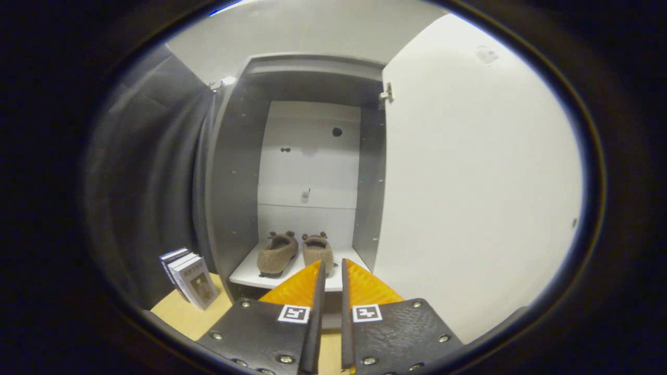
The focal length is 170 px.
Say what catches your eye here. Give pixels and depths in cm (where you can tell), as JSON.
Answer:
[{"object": "open shoe cabinet", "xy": [237, 172], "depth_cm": 36.6}, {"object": "light wooden floor", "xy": [182, 315]}]

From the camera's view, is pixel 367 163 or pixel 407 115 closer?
pixel 407 115

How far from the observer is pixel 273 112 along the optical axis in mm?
543

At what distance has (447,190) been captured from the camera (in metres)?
0.170

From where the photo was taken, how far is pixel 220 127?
0.245 meters

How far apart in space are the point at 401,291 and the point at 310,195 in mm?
446

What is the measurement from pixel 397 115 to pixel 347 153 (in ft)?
1.055

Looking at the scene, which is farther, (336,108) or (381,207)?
(336,108)

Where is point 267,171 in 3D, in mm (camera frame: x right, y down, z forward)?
(-244, -90, 551)

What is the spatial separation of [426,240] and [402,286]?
0.109 m

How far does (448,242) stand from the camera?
0.159 metres

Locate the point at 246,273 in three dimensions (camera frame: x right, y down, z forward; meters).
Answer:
(-0.205, 0.205, 0.307)

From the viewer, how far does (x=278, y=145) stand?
0.555 meters

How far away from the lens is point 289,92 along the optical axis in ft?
1.484

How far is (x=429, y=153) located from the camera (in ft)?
0.668

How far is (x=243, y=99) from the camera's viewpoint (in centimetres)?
30.4

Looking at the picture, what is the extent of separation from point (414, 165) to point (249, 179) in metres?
0.435
